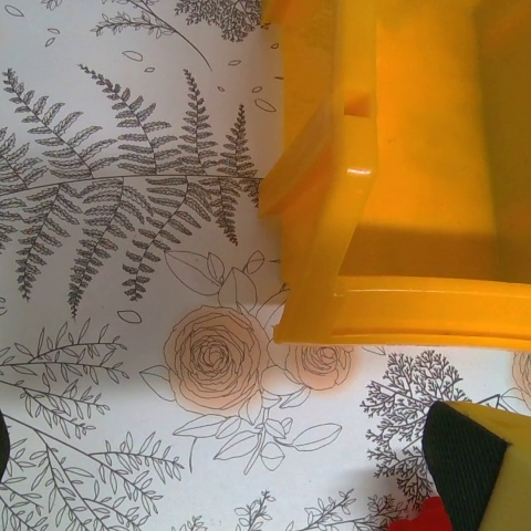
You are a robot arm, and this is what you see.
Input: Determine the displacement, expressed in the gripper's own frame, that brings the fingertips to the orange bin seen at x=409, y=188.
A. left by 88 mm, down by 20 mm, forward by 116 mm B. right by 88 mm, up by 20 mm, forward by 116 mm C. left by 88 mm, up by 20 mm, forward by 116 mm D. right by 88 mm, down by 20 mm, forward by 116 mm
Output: B. right by 88 mm, up by 20 mm, forward by 116 mm
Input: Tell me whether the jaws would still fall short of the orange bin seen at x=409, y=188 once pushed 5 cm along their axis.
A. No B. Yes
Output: B. Yes
